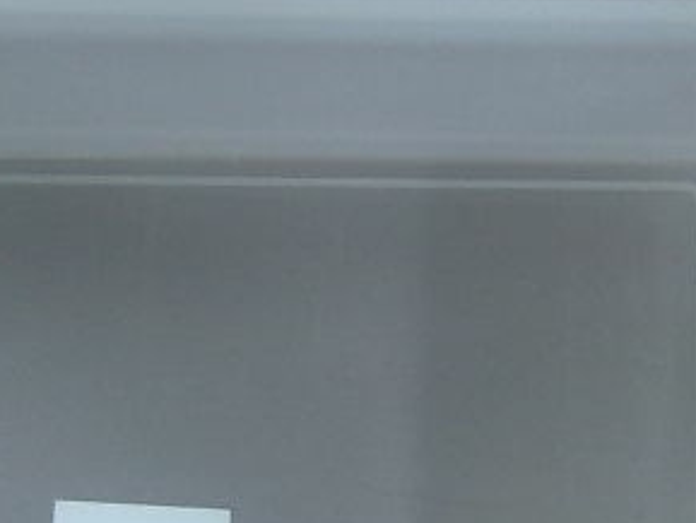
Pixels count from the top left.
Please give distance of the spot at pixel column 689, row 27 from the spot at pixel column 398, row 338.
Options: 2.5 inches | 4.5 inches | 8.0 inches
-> 4.5 inches
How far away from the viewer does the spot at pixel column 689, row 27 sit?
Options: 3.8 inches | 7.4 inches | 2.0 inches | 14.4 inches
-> 7.4 inches
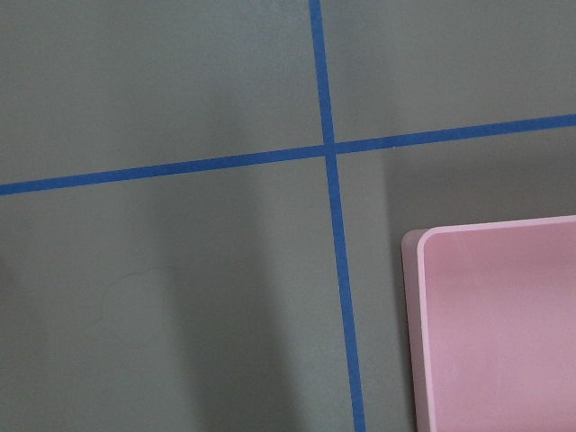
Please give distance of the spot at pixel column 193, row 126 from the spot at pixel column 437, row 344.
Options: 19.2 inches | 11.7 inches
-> 11.7 inches
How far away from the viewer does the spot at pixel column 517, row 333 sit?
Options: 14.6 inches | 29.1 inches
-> 14.6 inches
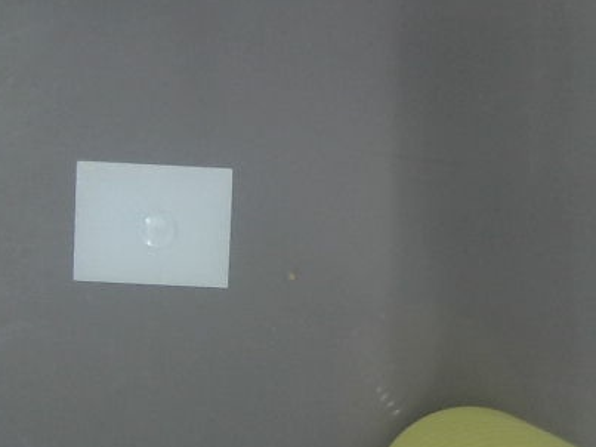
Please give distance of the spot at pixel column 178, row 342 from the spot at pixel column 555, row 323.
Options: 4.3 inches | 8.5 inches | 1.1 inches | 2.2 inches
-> 4.3 inches
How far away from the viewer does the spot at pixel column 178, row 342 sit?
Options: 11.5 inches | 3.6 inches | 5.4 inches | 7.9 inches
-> 7.9 inches
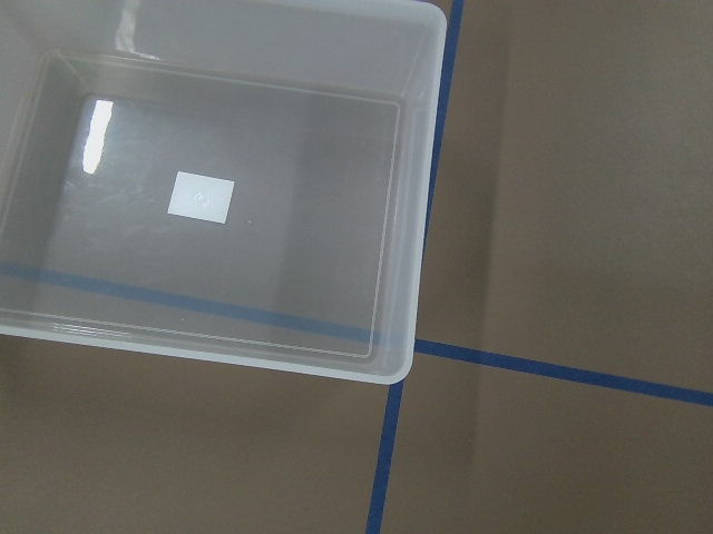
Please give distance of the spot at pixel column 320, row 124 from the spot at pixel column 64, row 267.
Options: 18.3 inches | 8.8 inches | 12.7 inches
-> 8.8 inches
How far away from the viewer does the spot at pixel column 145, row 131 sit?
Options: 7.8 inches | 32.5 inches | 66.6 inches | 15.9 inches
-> 15.9 inches
